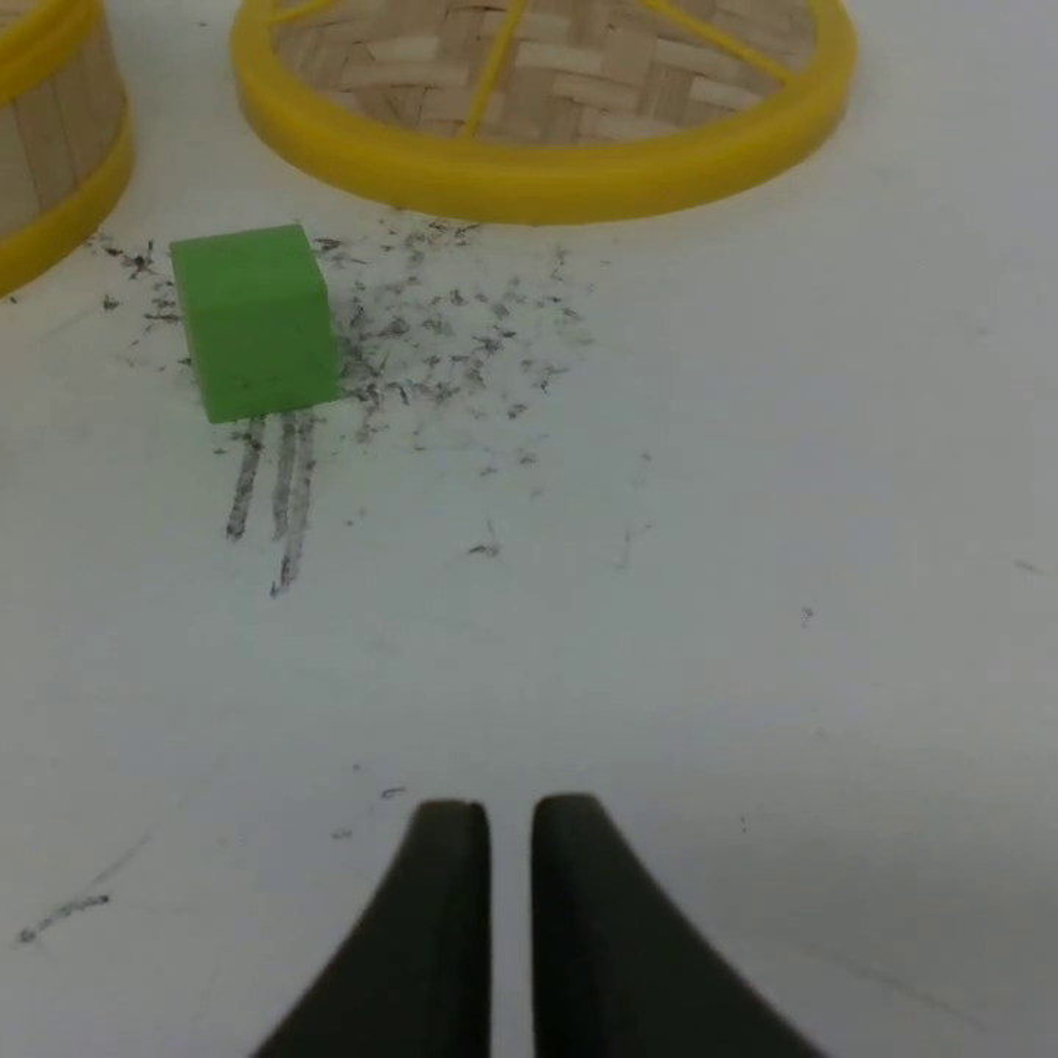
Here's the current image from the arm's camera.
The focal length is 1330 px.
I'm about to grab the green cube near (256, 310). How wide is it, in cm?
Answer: 3.5 centimeters.
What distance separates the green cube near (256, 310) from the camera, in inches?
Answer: 12.5 inches.
